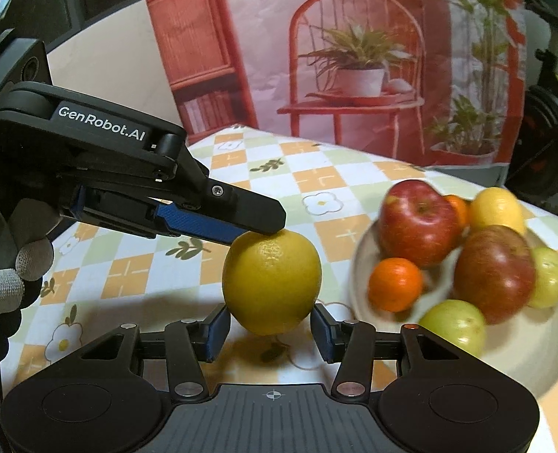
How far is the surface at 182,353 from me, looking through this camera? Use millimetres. 71 millimeters
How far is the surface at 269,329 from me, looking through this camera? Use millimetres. 125 millimeters
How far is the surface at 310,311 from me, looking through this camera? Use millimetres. 129 millimeters
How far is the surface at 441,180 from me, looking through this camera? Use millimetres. 300 millimeters
